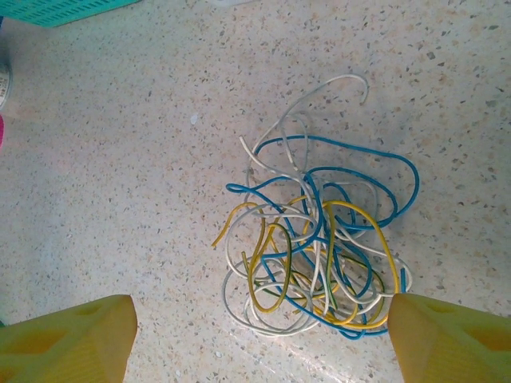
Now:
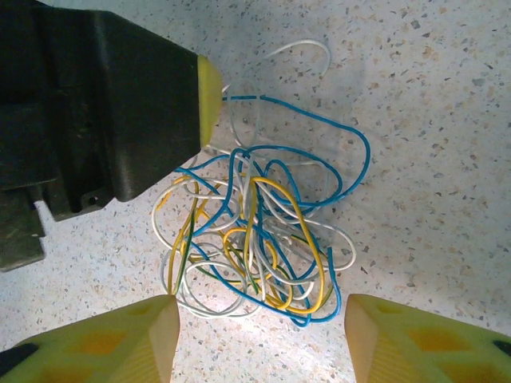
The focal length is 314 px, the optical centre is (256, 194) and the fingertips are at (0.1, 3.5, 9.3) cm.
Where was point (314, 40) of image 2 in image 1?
[340, 71]
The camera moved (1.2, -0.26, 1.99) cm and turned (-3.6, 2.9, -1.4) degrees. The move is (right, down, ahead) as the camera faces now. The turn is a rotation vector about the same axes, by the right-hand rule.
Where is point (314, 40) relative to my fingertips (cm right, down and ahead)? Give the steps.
Match in image 1: (340, 71)
Lens distortion: small
With the camera's turn undone = (340, 71) rotated by (3.6, -2.9, 1.4) degrees = (328, 51)
Parallax in x = 328 - 314 = 14 px
Pixels from centre = 328 - 256 = 72 px
Depth = (focal length × move right - pixels from centre × move ahead) / parallax = (314 × 1.2 - 72 × 1.99) / 14 = (376.8 - 143.28) / 14 = 233.52 / 14 = 16.7 cm
Right of the camera = (x - centre x) × depth / focal length = (314 - 256) × 16.7 / 314 = 3.1 cm
Down from the camera = (y - centre y) × depth / focal length = (40 - 194) × 16.7 / 314 = -8.2 cm
From the fingertips = (right, down, depth) - fingertips = (3.1, -8.2, 16.7) - (0.1, 3.5, 9.3) = (3.0, -11.7, 7.4) cm
Between the fingers? no
